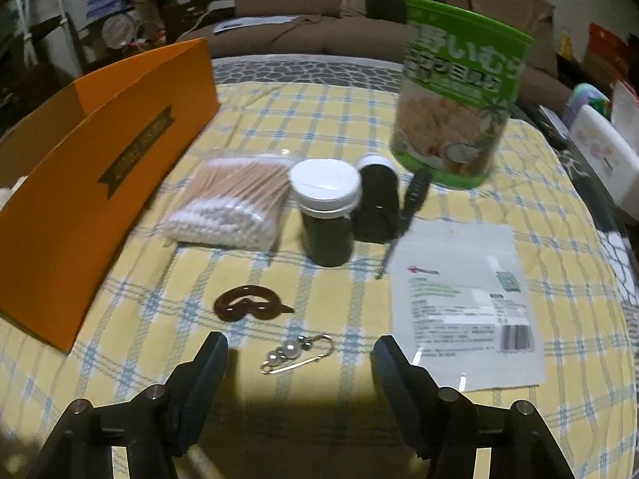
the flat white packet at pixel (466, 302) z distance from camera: 13.4 centimeters
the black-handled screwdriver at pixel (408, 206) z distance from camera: 18.0 centimeters
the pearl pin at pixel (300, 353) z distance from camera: 13.4 centimeters
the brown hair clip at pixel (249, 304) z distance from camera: 14.8 centimeters
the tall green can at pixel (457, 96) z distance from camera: 14.3 centimeters
